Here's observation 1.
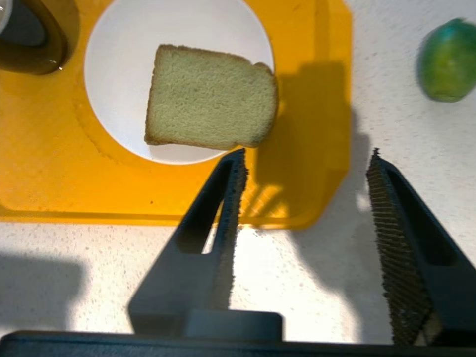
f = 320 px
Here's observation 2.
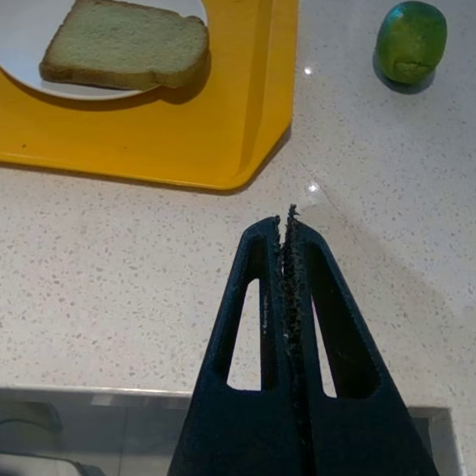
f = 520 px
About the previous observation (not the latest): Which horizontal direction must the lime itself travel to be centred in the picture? left
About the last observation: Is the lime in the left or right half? right
